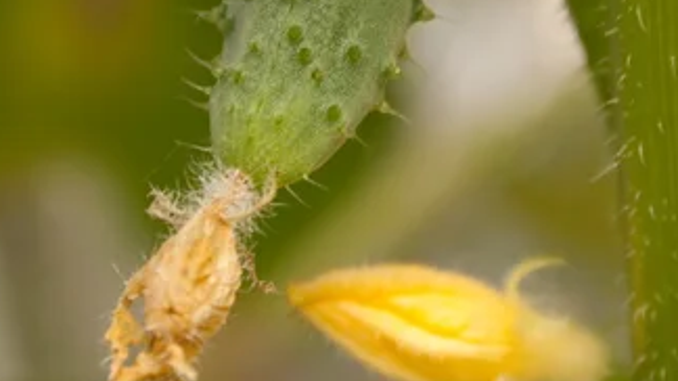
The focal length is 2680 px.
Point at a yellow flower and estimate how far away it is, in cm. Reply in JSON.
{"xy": [453, 329], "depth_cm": 30.0}
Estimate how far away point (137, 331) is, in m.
0.262
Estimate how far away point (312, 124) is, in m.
0.259
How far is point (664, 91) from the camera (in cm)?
27.9
